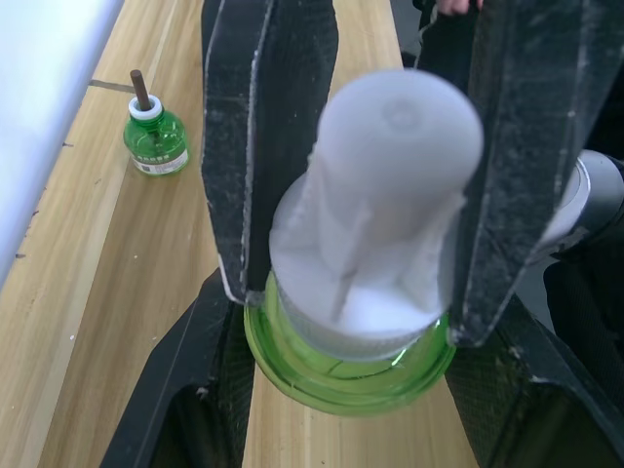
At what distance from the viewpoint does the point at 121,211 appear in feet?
0.90

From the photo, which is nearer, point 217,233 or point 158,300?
point 217,233

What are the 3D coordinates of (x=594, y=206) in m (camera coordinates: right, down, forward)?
(0.205, -0.019, 0.274)

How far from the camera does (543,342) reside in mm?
61

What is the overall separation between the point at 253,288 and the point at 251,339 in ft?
0.04

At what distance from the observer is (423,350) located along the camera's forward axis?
6.6 cm

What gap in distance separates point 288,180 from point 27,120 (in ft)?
0.96

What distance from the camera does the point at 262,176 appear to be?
58 mm

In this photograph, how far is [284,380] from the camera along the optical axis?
0.07 metres

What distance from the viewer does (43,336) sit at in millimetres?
226

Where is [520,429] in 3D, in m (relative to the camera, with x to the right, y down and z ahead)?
(0.033, 0.031, 0.060)

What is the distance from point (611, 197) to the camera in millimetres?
271

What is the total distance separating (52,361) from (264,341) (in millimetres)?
214

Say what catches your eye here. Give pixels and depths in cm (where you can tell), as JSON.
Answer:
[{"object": "green bottle", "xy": [351, 374], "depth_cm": 6.5}, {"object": "white cap", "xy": [390, 186]}, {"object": "table", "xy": [118, 323], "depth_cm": 23.3}]

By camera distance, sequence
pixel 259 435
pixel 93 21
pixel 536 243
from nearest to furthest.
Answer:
pixel 536 243 → pixel 259 435 → pixel 93 21

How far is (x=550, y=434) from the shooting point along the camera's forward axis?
0.06m

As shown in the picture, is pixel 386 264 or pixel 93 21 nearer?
pixel 386 264

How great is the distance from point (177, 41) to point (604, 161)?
0.39 m
